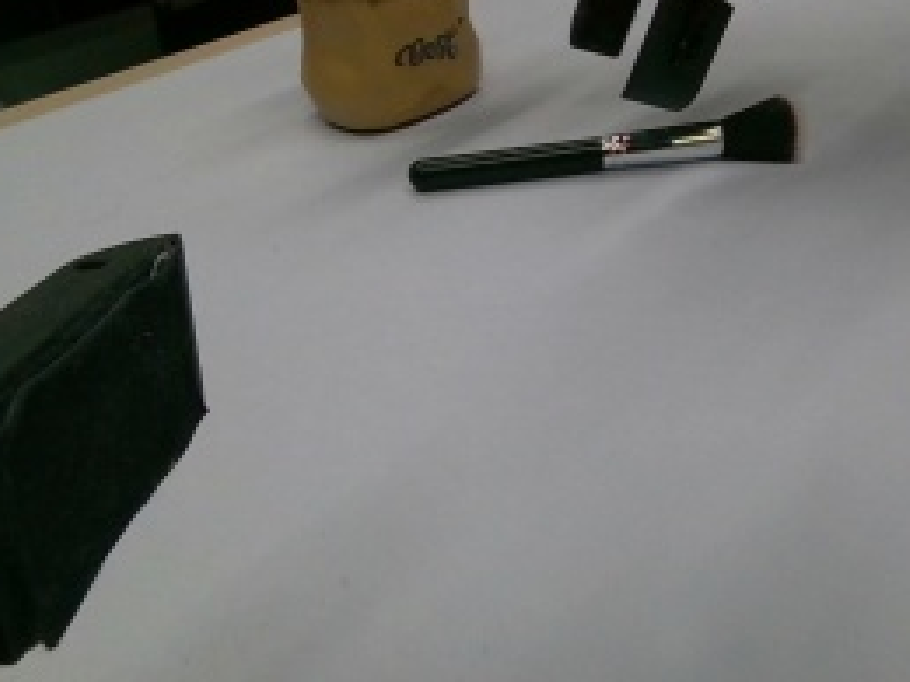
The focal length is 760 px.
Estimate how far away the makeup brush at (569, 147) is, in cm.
28.8
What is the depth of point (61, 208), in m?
0.31
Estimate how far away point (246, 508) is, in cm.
17.6
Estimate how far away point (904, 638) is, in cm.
13.9
